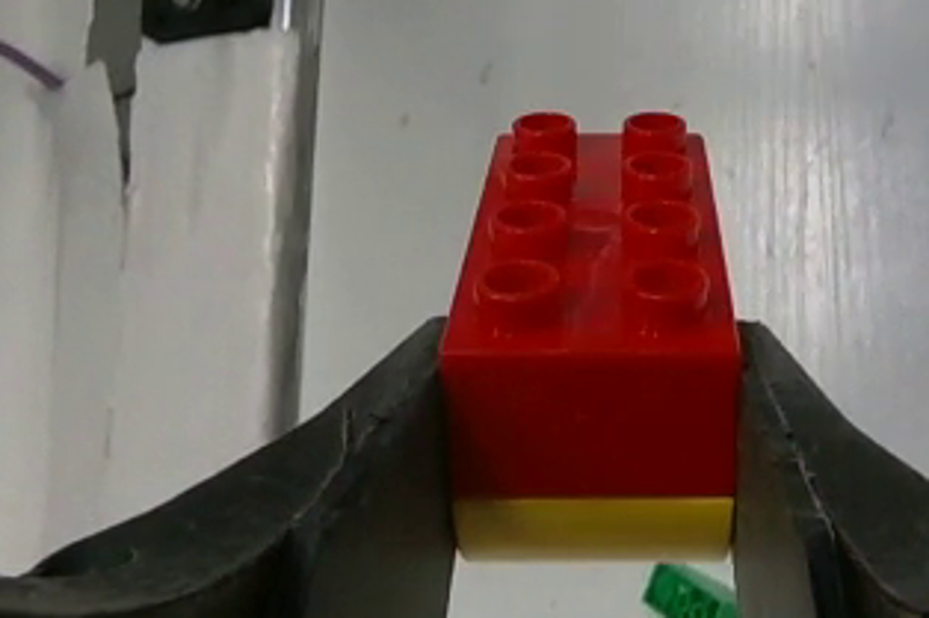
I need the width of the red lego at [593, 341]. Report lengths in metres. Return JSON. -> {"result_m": 0.031}
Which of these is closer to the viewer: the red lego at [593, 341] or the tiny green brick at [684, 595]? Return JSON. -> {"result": "red lego"}
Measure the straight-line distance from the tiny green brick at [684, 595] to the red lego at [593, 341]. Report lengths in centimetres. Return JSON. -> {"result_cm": 26.9}
